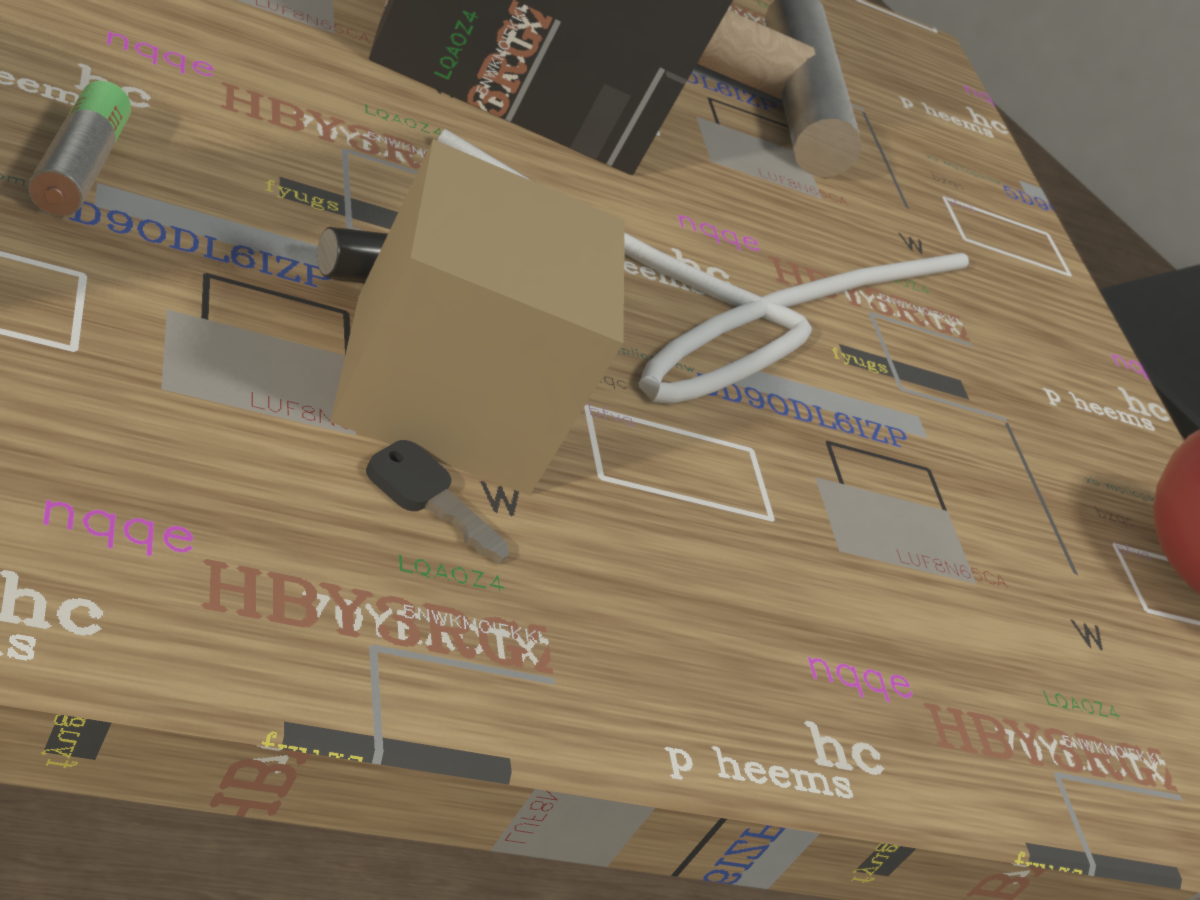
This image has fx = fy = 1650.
Compared with the key located at (431, 492), the spot at pixel (403, 110) is farther from the lens by 13.4 centimeters.
Compared with the cube located at (484, 320), the spot at pixel (1059, 262) is farther from the lens by 30.6 centimeters.
From where the picture was taken, the battery located at (79, 149) is about 43.7 centimeters away.
Looking through the camera, the spot at pixel (481, 267) is about 40.5 centimeters away.
